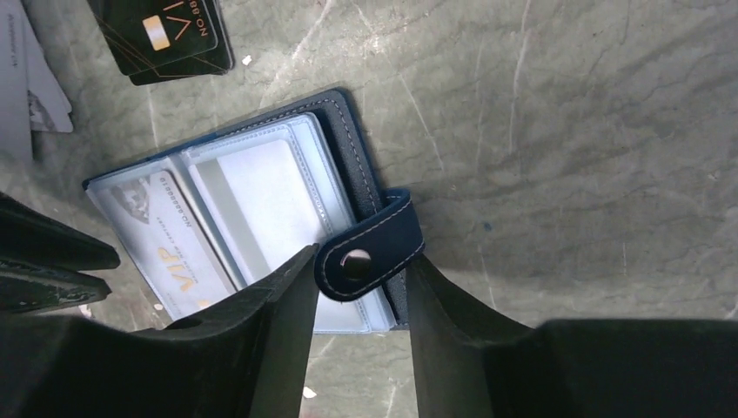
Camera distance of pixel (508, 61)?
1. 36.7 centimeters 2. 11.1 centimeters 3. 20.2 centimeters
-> 2.
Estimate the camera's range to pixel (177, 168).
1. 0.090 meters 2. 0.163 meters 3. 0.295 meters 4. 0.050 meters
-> 2.
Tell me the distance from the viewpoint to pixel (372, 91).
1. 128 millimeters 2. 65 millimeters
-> 1.
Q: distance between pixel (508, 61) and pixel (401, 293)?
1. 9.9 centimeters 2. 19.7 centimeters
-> 1.
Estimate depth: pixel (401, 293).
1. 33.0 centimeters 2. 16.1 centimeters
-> 2.
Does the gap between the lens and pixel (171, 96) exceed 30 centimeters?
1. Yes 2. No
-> 2.
